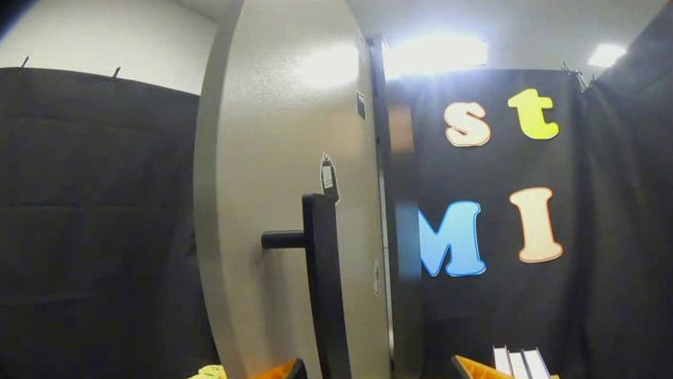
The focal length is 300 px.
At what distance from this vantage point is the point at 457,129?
3.566 feet

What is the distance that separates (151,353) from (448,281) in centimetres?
121.7

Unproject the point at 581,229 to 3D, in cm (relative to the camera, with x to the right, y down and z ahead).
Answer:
(85.9, 12.9, 81.3)

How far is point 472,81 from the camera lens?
3.666ft

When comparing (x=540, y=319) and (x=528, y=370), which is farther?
(x=540, y=319)

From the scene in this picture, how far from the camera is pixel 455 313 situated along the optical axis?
0.913 m

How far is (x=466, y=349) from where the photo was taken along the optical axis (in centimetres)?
85.9

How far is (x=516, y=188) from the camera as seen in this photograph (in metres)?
0.947

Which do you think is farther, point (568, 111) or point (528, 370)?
point (568, 111)

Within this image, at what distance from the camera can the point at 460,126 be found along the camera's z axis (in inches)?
42.72

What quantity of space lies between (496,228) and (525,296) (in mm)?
302

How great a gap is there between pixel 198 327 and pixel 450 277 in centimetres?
105.0

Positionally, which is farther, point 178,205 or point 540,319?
point 178,205

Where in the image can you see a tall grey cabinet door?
(264, 195)

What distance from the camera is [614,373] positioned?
1.552ft

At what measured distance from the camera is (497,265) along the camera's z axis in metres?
0.903

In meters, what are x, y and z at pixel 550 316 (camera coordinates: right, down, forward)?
(0.731, 0.482, 0.771)

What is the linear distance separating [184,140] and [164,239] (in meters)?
0.522
